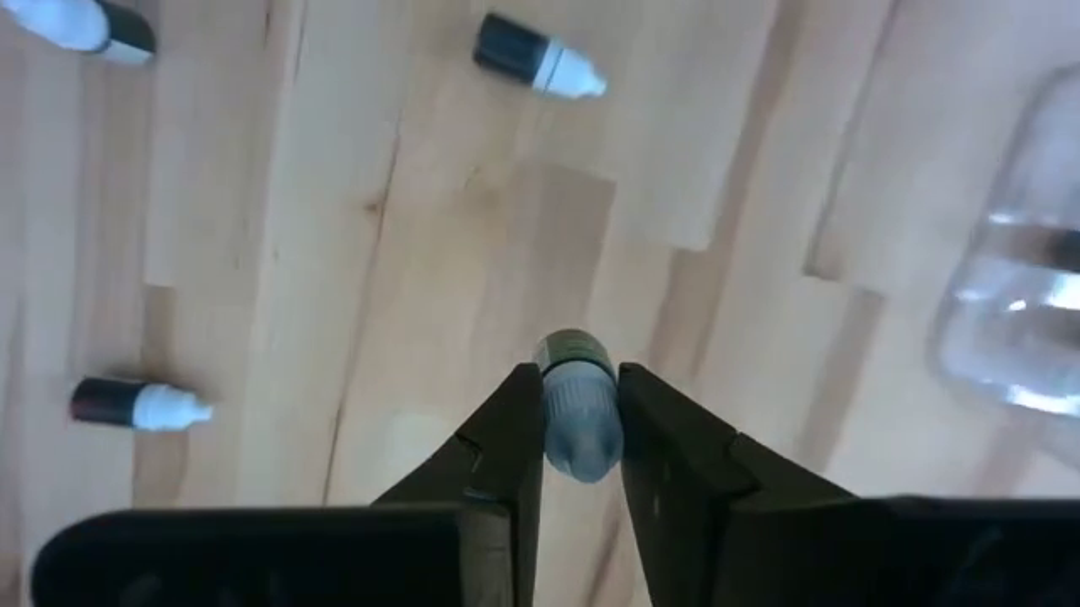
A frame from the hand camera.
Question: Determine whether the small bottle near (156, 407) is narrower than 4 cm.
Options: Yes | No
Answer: Yes

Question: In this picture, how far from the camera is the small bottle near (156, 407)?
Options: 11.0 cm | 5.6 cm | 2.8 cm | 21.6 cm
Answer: 21.6 cm

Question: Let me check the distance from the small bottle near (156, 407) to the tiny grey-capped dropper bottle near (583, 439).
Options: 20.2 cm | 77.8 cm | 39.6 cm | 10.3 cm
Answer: 20.2 cm

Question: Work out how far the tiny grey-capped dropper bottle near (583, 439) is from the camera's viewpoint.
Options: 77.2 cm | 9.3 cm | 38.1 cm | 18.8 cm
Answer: 9.3 cm

